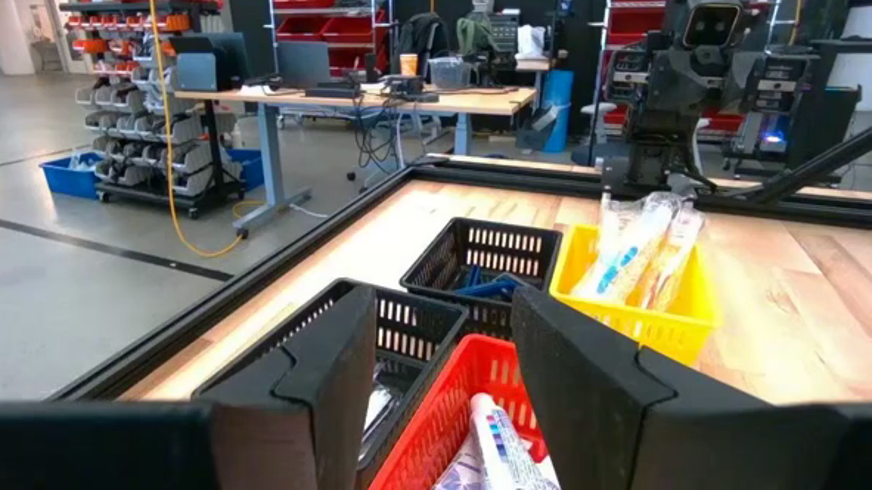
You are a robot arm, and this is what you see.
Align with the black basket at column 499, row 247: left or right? Right.
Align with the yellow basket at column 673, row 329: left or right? Right.
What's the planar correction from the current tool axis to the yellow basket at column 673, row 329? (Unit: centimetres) 17.3 cm to the right, then 11.9 cm down.
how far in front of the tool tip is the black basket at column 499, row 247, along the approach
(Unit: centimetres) 36.3 cm.
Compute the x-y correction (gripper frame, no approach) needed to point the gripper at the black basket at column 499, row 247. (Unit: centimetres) 8.7 cm to the right, then 13.0 cm down.
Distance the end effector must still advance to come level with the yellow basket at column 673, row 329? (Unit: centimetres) 18.5 cm.
